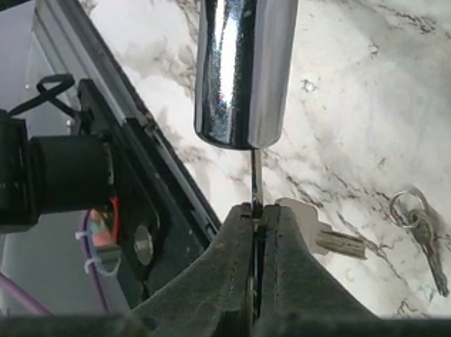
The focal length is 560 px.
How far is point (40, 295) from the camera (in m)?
0.690
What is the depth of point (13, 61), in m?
0.676
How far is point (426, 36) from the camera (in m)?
0.216
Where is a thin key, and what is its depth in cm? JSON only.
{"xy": [423, 231], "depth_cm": 22.2}
